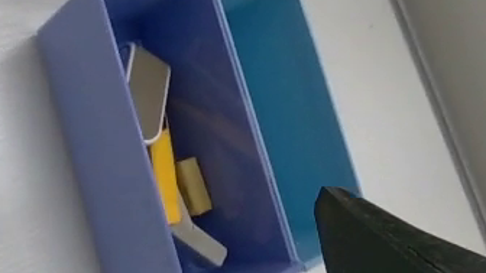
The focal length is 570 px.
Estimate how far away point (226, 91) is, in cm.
31.1
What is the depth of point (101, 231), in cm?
30.1
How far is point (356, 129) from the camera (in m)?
0.478
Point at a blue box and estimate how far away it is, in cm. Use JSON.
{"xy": [169, 13], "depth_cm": 33.0}
